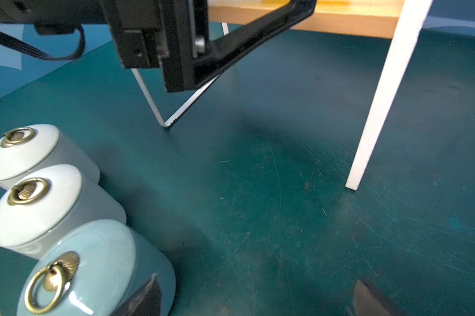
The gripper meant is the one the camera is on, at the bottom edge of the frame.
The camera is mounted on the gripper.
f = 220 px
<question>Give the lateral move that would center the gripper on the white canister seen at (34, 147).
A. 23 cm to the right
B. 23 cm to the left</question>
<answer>B</answer>
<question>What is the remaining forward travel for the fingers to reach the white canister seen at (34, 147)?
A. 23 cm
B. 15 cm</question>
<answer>B</answer>
